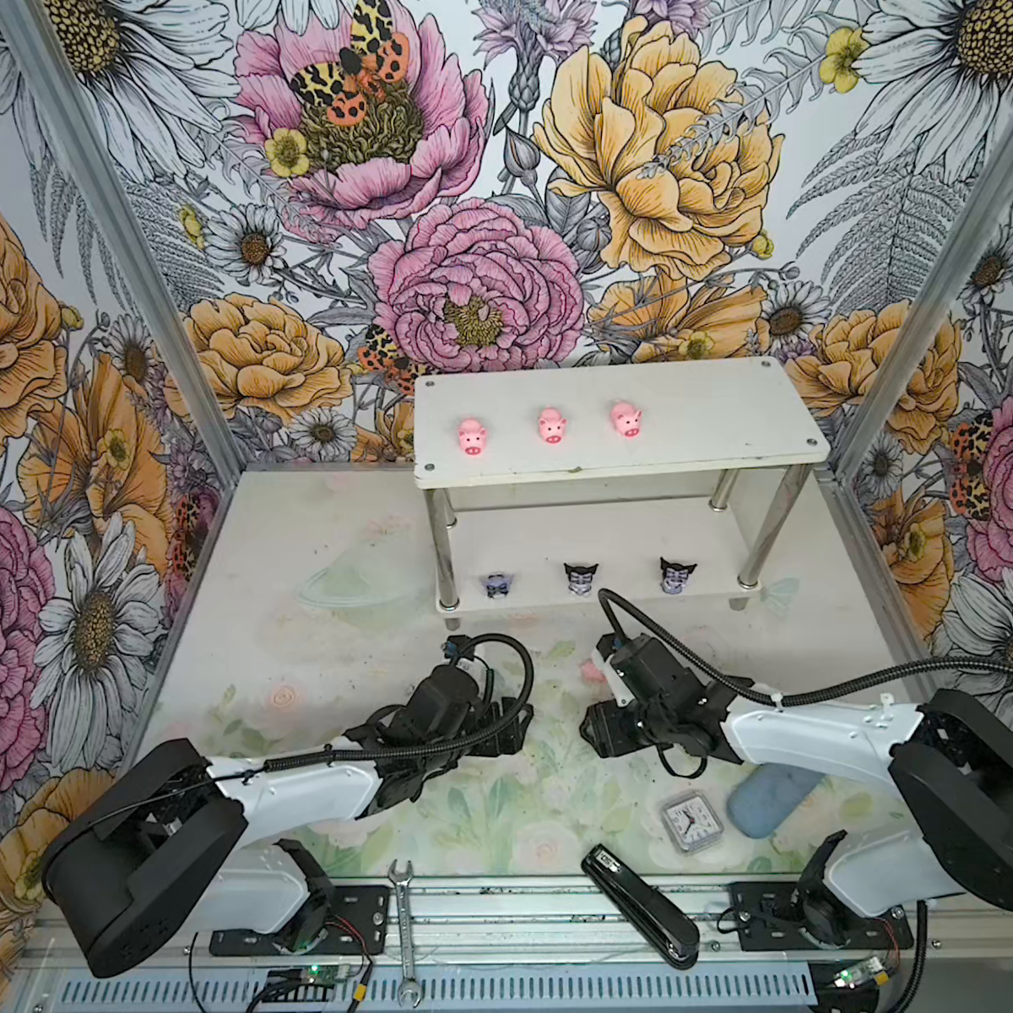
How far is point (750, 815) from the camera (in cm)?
80.9
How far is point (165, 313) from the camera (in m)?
0.979
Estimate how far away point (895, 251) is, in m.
0.960
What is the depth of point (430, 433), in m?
0.786
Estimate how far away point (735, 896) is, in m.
0.769
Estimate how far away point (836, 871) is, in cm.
63.4
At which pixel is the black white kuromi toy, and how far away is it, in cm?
(580, 577), 93.8 cm
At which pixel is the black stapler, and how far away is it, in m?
(654, 918), 0.706 m
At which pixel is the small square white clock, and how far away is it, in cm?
(694, 823), 80.6 cm
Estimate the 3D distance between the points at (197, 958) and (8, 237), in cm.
82.6
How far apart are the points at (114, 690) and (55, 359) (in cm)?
45.0
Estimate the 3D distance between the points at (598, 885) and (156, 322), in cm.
100.9
